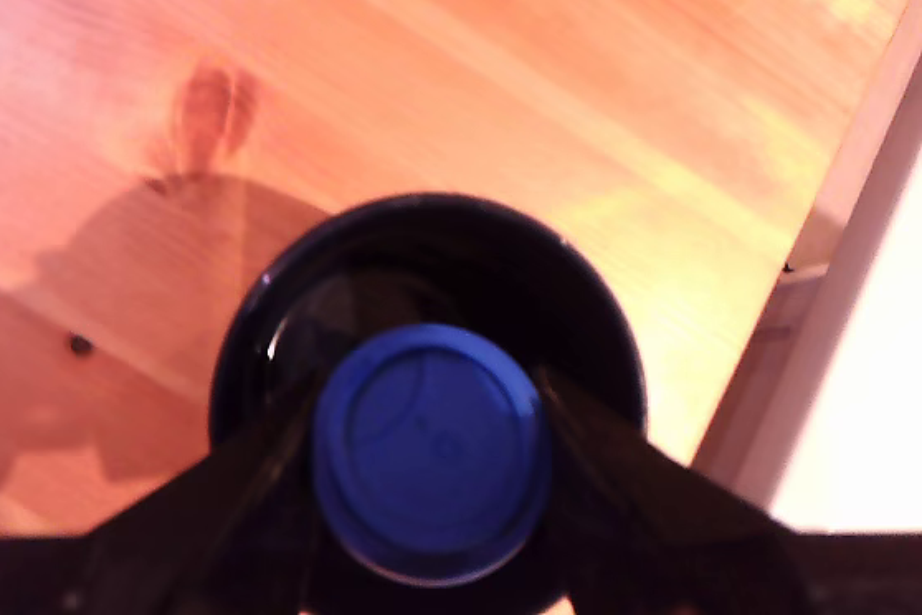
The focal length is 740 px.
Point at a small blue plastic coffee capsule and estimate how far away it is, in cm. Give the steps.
Position in the image: (432, 445)
Endpoints: (313, 455), (549, 455)
Span in the image = 549 - 313 = 236 px
Physical span: about 3.3 cm
Distance = focal length * physical span / span in the image = 740 * 3.3 / 236 = 10.3 cm
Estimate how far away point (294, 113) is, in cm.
23.7
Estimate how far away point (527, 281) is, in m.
0.167
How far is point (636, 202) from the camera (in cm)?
25.2
